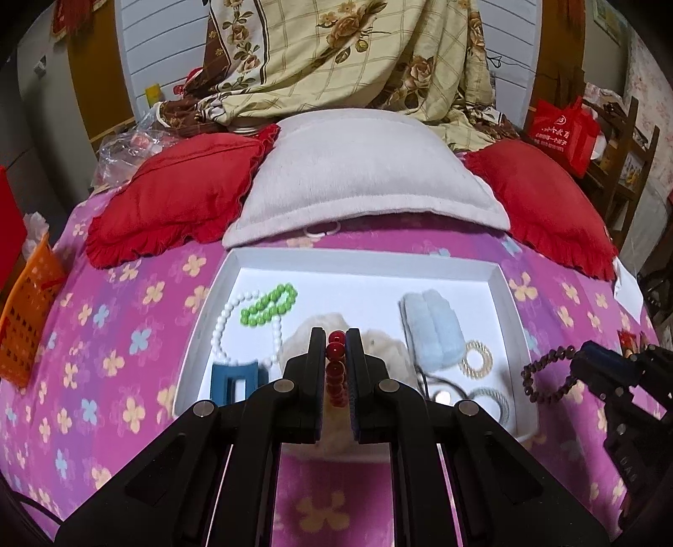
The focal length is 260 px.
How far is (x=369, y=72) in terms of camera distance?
561mm

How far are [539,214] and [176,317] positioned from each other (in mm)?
582

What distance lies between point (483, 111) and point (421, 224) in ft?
2.594

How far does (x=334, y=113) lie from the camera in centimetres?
40.6

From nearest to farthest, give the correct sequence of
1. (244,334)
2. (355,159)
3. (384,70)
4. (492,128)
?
(244,334) < (355,159) < (384,70) < (492,128)

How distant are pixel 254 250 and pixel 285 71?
2.197 ft

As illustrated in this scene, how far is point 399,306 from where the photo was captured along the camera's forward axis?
0.940ft

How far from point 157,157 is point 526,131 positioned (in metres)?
1.426

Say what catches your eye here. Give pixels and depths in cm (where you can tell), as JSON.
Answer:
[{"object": "pink flowered bedspread", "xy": [126, 337], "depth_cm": 25.7}, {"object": "grey pillow", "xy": [362, 177], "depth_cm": 32.1}, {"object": "red bead bracelet", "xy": [335, 370]}]

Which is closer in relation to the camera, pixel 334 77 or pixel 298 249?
pixel 298 249

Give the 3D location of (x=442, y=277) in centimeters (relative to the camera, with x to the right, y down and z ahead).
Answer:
(13.8, 0.2, 30.6)

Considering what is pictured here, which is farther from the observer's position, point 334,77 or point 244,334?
point 334,77

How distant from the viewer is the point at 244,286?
30.8 cm

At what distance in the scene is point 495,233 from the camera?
35.5 cm

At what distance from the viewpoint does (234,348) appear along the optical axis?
0.256 m

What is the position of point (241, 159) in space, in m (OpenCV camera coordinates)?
(-0.148, -0.188, 0.372)

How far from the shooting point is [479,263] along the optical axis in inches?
11.21

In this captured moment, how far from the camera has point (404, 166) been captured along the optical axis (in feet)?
1.054
